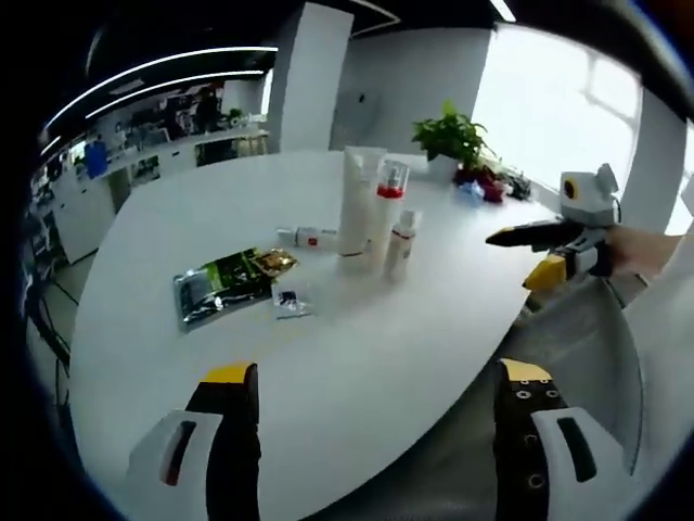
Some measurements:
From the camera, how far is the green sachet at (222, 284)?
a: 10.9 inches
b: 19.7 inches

a

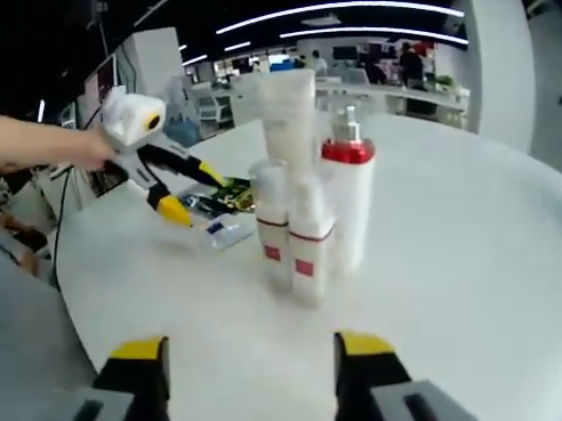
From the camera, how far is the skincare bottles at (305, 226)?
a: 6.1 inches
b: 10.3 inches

a

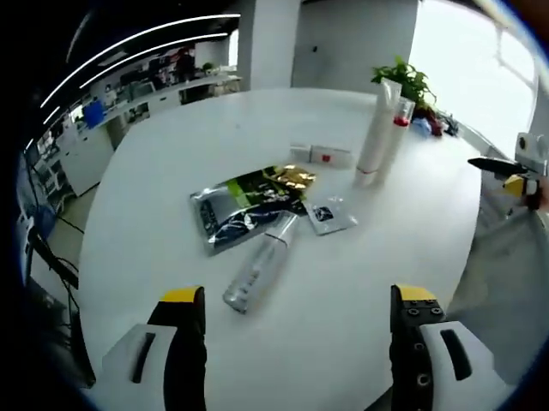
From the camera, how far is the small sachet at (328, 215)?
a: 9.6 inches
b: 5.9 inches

a

